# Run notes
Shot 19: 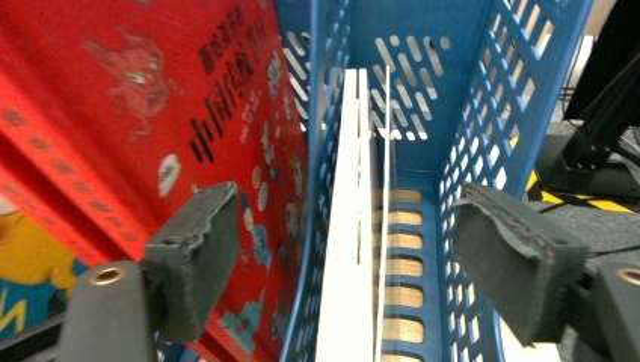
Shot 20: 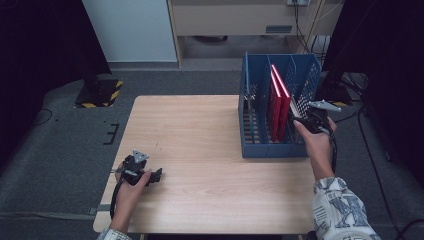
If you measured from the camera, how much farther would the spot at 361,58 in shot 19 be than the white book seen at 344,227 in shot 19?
11.5 cm.
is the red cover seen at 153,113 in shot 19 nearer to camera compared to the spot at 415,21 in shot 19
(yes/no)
Yes.
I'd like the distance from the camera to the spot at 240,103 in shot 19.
14.2 cm.
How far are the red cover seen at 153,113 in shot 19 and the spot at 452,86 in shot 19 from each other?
20.8 cm.
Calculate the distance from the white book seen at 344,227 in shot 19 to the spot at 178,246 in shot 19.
6.6 cm.
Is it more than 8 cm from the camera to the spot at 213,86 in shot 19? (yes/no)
Yes.
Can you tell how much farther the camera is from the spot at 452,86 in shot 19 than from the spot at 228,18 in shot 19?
9.8 cm.
